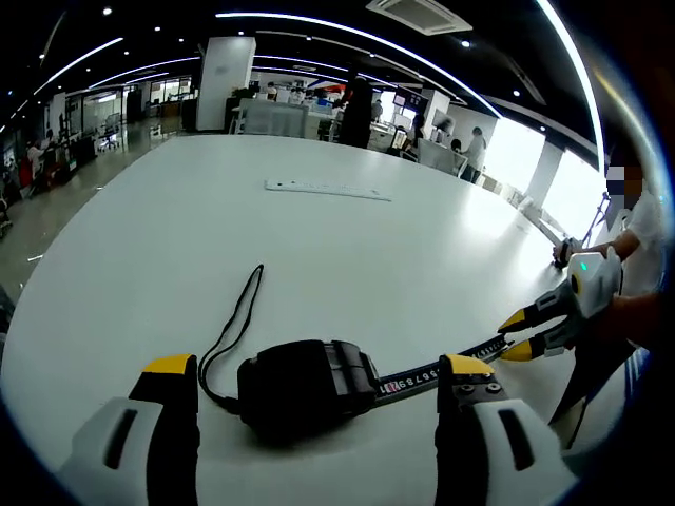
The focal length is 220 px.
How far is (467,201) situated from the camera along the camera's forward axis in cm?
77.5

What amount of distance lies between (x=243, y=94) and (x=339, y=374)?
3.669 metres

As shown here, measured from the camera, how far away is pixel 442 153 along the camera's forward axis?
4.413 ft

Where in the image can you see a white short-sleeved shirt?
[640,237]

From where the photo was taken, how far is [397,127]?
2972 mm

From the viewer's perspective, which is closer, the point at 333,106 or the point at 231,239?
the point at 231,239

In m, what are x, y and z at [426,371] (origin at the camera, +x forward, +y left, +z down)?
(0.178, -0.096, 0.110)

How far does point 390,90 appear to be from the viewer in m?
5.005

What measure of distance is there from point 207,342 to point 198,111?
216.79 inches

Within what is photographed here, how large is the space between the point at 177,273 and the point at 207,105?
17.688ft

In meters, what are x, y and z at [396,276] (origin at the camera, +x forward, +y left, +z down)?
(0.292, -0.094, 0.026)

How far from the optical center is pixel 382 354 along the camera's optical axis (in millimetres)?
196

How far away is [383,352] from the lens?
19.9 cm

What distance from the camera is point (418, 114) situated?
2842 millimetres

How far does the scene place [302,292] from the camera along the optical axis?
237 millimetres

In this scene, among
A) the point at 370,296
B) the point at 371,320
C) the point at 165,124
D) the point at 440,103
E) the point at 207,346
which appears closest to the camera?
the point at 207,346

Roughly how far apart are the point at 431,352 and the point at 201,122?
5.578 metres

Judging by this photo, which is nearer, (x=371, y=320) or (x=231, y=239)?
(x=371, y=320)
